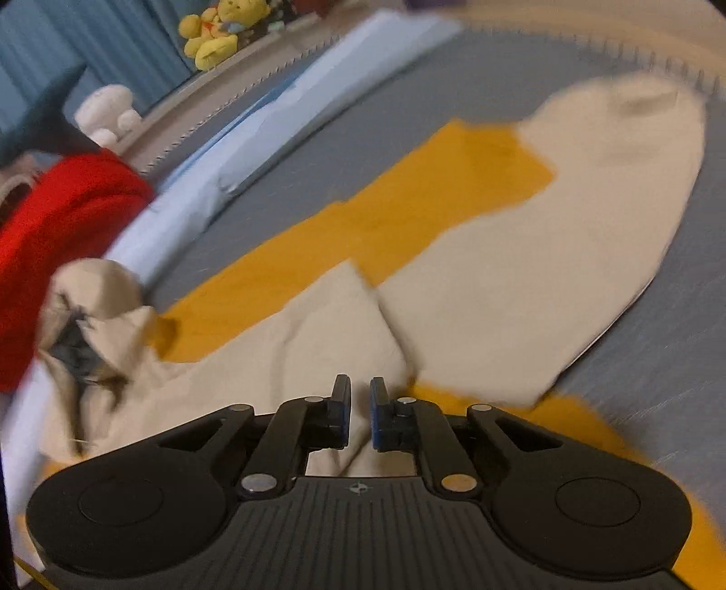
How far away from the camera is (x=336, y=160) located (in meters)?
0.415

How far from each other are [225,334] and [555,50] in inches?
28.38

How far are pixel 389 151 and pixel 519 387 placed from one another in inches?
12.64

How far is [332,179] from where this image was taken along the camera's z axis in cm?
39.2

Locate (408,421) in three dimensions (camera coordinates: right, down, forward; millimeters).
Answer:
(14, 34, 95)

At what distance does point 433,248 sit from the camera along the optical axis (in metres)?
0.246

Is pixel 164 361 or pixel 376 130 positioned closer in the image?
pixel 164 361

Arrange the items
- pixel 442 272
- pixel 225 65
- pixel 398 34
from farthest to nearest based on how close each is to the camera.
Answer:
1. pixel 225 65
2. pixel 398 34
3. pixel 442 272

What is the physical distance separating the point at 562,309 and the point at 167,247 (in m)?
0.480

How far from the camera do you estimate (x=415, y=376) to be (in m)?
0.201

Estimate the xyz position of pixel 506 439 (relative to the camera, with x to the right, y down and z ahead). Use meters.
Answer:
(0.035, 0.032, 0.071)

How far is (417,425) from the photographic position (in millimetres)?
84

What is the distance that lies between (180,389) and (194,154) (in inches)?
24.51

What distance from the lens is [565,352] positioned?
0.156m

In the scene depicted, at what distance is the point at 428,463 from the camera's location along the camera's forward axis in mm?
64

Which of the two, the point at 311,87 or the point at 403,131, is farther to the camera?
the point at 311,87

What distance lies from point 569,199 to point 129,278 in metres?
0.486

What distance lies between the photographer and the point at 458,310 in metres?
0.208

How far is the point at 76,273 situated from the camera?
0.341 meters

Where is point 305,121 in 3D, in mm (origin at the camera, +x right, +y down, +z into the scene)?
(-89, -301, 486)

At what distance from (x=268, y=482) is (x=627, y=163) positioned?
1.185 ft

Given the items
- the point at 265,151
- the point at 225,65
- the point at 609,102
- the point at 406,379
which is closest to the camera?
the point at 406,379
